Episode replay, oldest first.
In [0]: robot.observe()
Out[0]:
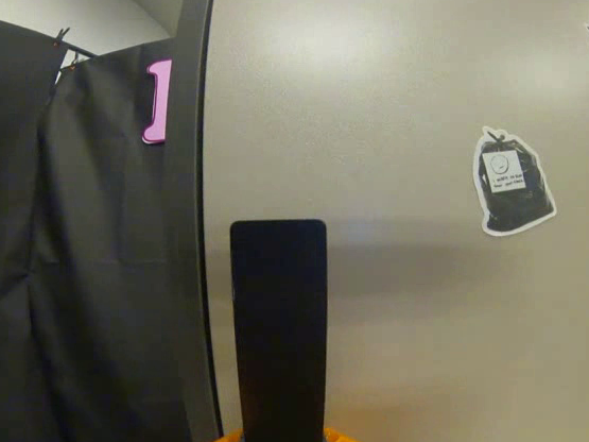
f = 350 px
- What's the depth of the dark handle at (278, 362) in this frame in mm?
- 99 millimeters.
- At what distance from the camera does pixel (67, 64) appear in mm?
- 885 millimeters.
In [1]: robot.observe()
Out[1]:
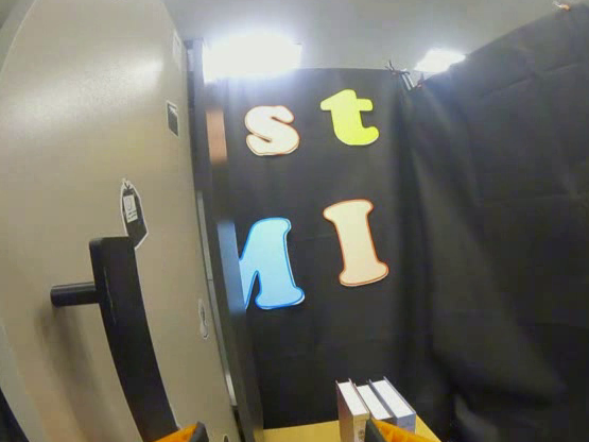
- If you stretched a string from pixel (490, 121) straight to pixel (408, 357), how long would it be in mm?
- 833 millimeters.
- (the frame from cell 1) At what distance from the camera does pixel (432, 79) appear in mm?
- 1013 millimeters.
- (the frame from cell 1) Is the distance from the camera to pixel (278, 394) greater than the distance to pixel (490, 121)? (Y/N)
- Y.
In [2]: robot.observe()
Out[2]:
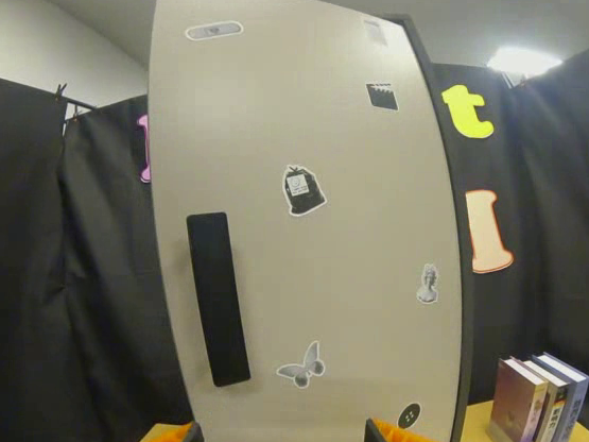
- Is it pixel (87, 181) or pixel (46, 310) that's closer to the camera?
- Pixel (46, 310).
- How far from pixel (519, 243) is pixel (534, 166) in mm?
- 319 millimeters.
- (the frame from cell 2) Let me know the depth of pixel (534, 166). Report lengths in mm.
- 971 millimeters.
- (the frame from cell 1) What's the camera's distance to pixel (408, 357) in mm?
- 955 millimeters.
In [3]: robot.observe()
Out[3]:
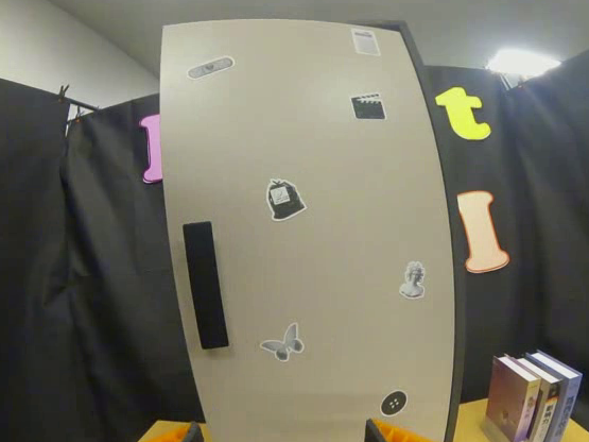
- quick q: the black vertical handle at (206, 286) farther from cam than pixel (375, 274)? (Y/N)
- N.
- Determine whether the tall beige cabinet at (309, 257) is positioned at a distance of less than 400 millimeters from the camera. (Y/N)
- Y.
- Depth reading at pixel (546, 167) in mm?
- 930 millimeters.
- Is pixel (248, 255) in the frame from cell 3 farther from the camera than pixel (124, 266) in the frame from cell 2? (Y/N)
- N.
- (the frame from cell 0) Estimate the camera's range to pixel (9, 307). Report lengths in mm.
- 556 millimeters.
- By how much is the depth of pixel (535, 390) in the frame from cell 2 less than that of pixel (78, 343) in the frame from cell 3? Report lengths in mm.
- 446 millimeters.
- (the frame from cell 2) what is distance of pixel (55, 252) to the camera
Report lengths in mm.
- 895 millimeters.
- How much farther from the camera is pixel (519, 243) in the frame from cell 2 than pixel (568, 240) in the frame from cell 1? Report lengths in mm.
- 340 millimeters.
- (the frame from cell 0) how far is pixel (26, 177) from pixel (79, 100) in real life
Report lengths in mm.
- 313 millimeters.
